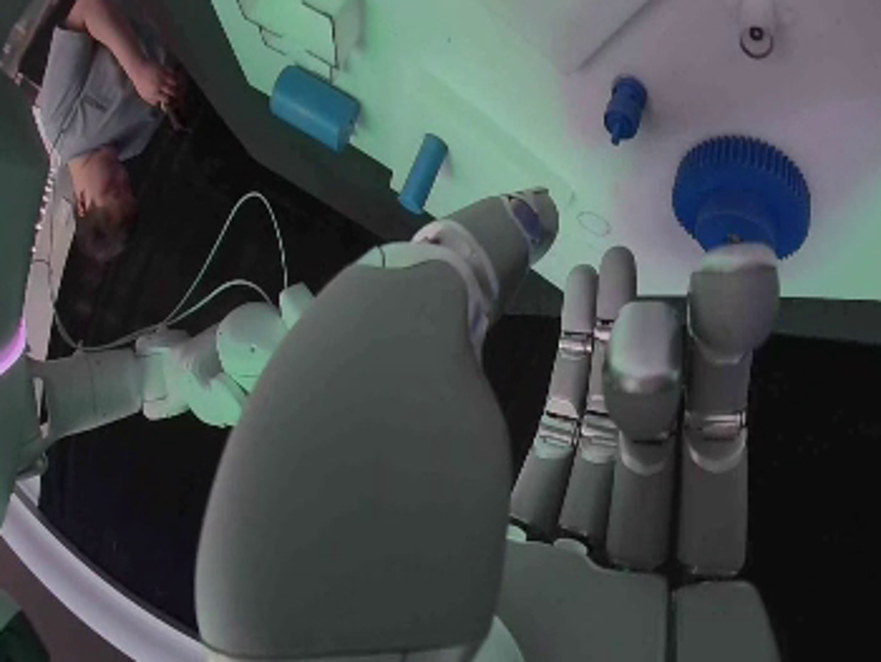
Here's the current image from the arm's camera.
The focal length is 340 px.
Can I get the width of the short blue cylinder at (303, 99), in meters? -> I'd put it at 0.032 m.
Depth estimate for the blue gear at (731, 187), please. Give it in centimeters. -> It's 11.1 cm away.
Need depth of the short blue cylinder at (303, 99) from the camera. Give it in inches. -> Around 7.8 in.
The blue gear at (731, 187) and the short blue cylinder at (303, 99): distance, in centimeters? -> My estimate is 25.8 cm.
